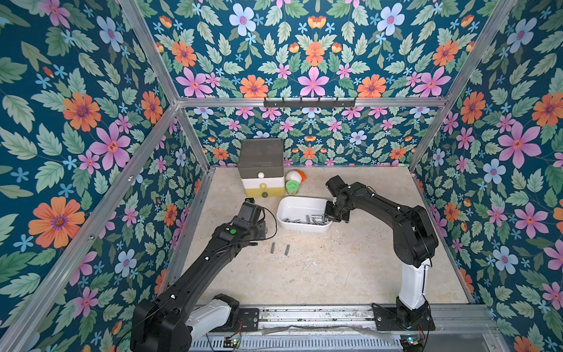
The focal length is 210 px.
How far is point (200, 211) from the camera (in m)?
1.045
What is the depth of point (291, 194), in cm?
108.4
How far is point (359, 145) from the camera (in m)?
1.153
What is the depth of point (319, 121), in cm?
104.6
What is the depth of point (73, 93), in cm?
54.2
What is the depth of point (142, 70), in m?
0.776
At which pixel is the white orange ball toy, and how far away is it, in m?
(296, 175), 1.109 m
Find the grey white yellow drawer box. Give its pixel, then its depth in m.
(261, 165), 0.942 m
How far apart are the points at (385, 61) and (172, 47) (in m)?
0.807
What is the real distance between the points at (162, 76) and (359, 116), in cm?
85.3
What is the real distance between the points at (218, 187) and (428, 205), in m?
1.107
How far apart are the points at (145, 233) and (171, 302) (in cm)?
51.6
